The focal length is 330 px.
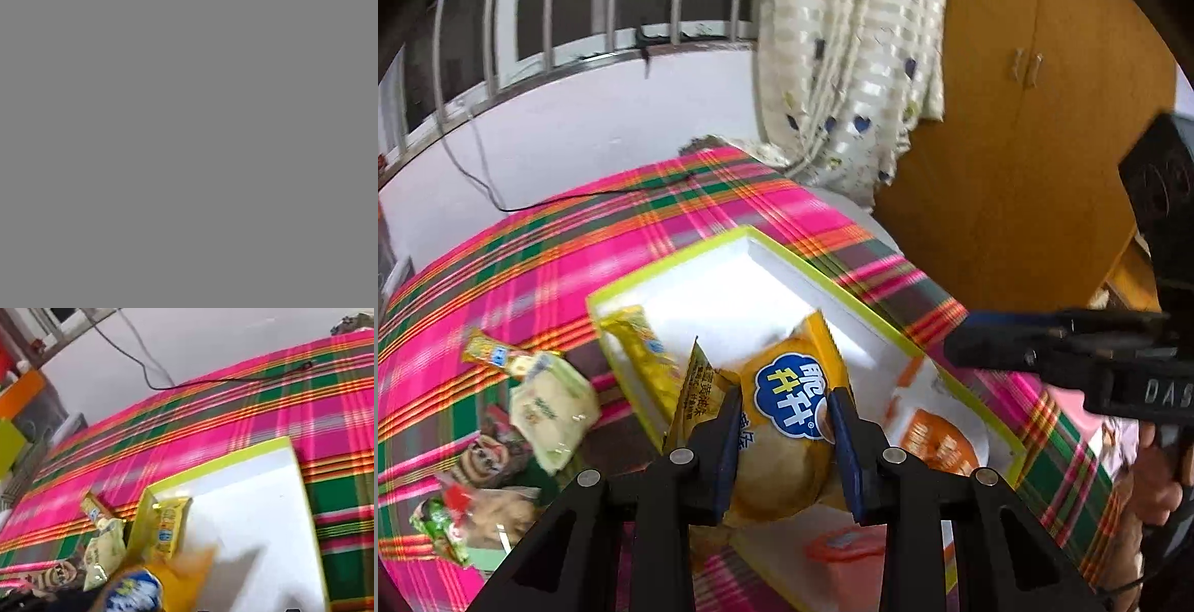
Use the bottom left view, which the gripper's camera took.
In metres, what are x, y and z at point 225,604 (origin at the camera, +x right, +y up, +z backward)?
(0.026, -0.102, -0.217)

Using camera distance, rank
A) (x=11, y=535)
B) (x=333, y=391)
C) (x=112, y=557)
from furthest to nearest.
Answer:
1. (x=11, y=535)
2. (x=333, y=391)
3. (x=112, y=557)

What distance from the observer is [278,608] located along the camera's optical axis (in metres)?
0.19

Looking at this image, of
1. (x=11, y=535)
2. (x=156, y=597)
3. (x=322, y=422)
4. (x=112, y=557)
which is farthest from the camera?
(x=11, y=535)

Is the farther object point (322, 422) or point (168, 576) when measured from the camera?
point (322, 422)

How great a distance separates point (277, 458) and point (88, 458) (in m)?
0.42

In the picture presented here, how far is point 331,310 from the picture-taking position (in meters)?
0.63

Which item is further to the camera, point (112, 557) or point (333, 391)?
point (333, 391)

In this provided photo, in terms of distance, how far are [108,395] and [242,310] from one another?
18.44 inches

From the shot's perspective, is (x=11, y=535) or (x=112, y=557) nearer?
(x=112, y=557)

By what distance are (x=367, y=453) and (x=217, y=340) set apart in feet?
1.95

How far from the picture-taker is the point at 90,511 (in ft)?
1.28

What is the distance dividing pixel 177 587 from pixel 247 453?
0.16 m

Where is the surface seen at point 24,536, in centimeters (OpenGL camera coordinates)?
(-29.6, -11.8, -52.5)

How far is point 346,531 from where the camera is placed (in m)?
0.21

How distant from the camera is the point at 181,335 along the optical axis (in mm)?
791

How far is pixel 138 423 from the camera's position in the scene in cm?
59.4

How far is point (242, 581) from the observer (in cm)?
22.4

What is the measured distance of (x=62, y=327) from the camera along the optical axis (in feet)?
2.93

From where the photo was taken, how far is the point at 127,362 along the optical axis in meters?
0.88

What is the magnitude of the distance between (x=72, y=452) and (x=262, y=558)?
0.57 metres

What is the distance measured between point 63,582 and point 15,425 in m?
0.68

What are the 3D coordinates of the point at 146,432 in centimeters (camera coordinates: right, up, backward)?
(-6.7, 4.7, -54.5)
